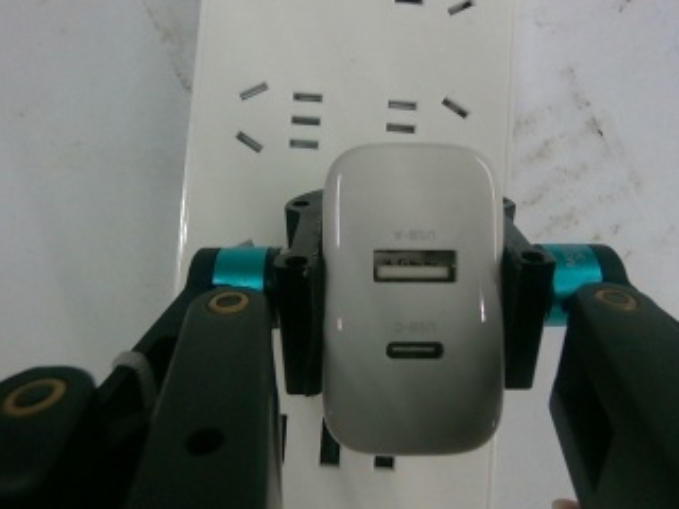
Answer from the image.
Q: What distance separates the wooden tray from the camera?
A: This photo doesn't show any wooden tray.
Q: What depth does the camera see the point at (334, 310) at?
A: Approximately 8.9 centimetres
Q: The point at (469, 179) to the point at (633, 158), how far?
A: Approximately 9.7 centimetres
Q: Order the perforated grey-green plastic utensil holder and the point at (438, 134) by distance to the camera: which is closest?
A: I can't see the perforated grey-green plastic utensil holder here.
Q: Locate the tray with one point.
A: I can't find the tray in this picture.
